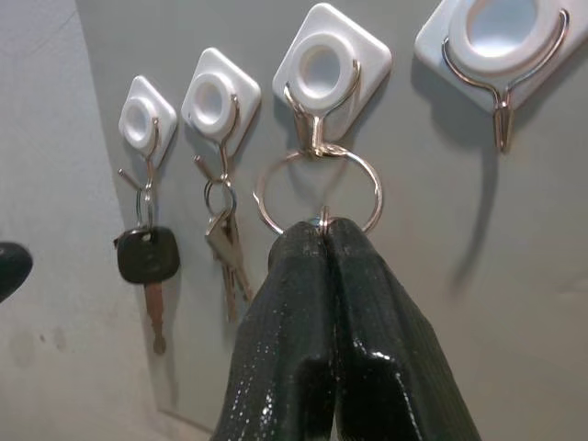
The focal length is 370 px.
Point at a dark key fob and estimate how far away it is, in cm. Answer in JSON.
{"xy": [148, 254], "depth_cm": 21.0}
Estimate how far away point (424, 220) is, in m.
0.14
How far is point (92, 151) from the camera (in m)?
0.26
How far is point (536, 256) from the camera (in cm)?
11.7
